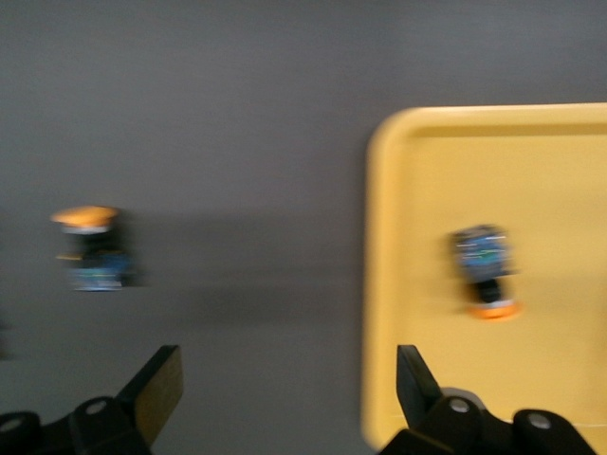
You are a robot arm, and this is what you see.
### So how far away from us is the point at (x=269, y=302) in this picture in inches?
14.3 inches.

### How far apart, point to point, are the point at (x=271, y=64) and the point at (x=428, y=283) in inches?
9.4 inches.

### From this vantage point, how far off is the point at (x=479, y=293) in inches?
12.2 inches.

### How far would I have to move to get from the point at (x=479, y=293) to the point at (x=269, y=302) in a straight line in inches?
7.5 inches.

### What depth does the camera see the point at (x=428, y=283) at in inches?
13.4 inches.

### The point at (x=550, y=56) and the point at (x=277, y=147): distance in inches?
8.9 inches.

